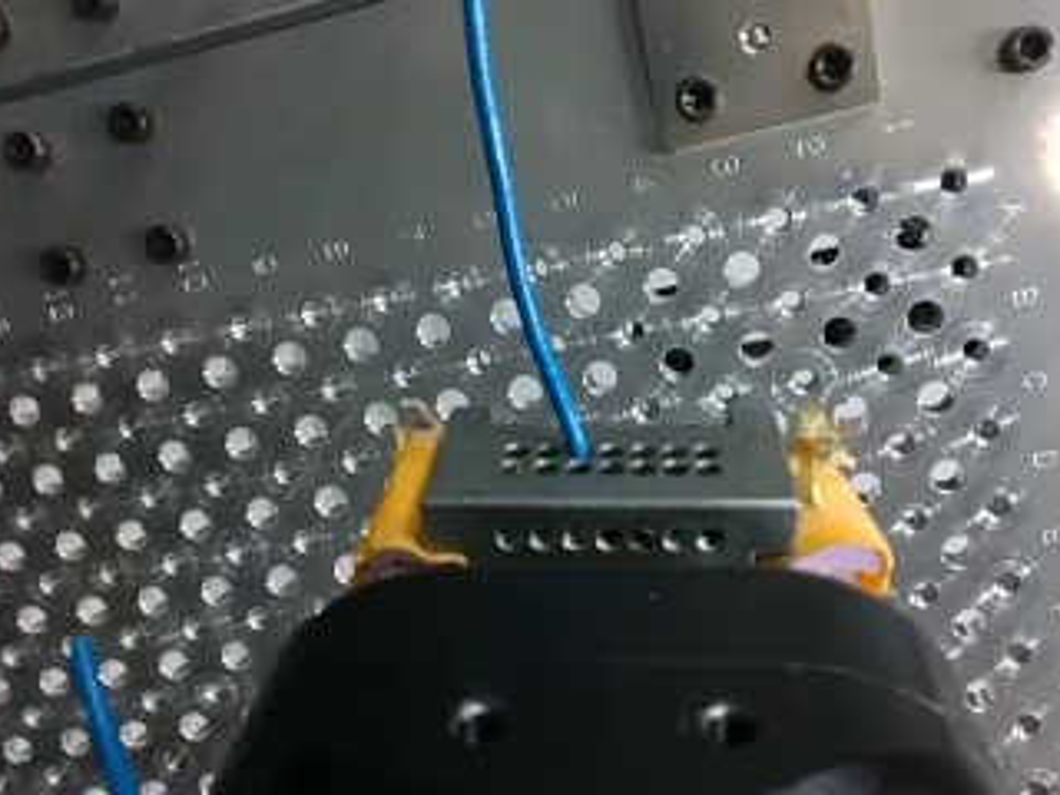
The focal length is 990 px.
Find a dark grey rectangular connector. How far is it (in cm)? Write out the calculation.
Position in the image: (680, 495)
Edge pixels: (429, 487), (793, 491)
Size in pixels = sqrt((793 - 429)^2 + (491 - 487)^2) = 364 px
Physical size: about 4.2 cm
Depth = focal length * physical size / size in pixels = 990 * 4.2 / 364 = 11.4 cm
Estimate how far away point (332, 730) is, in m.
0.071
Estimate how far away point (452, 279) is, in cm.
25.2
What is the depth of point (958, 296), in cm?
23.6
